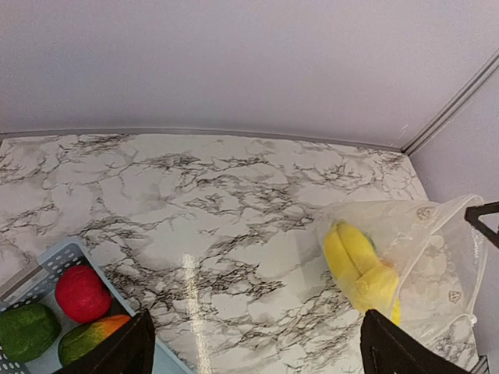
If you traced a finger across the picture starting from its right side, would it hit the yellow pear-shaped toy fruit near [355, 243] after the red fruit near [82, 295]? no
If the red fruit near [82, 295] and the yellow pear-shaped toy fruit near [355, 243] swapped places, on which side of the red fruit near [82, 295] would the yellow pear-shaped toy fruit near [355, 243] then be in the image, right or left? left
